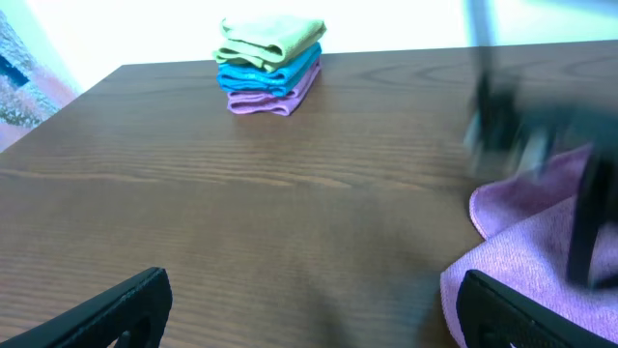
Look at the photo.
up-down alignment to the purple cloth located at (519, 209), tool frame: 2.9 inches down
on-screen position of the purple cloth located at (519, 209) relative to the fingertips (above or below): above
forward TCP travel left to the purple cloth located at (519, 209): 6.3 inches
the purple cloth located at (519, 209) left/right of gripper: right
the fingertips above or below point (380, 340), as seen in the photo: above
